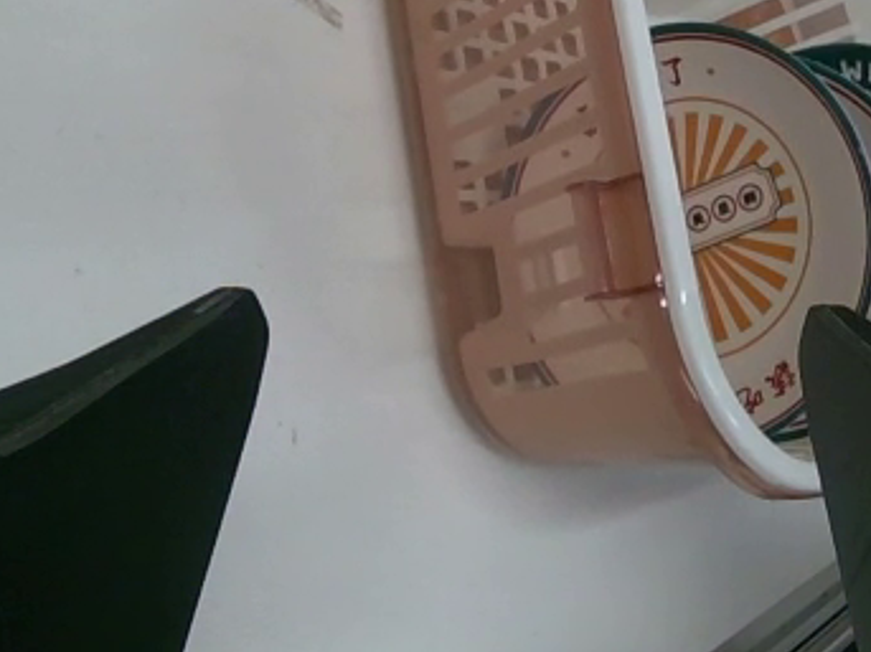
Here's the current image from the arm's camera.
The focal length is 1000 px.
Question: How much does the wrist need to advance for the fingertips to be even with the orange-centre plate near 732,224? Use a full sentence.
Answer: To be level with the orange-centre plate near 732,224, the gripper must still advance 20.3 cm.

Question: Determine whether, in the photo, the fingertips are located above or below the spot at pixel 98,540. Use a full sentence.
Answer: The fingertips appear above the spot at pixel 98,540 in the photo.

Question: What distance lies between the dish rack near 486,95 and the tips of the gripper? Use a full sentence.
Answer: Right now, the dish rack near 486,95 is 32.3 cm from the gripper tips.

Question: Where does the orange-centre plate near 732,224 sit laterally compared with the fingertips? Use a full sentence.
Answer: I need to move sideways to line up with the orange-centre plate near 732,224, and the move is 8.0 cm right.

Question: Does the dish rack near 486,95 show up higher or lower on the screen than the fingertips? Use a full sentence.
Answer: In the photo, the dish rack near 486,95 appears higher than the fingertips.

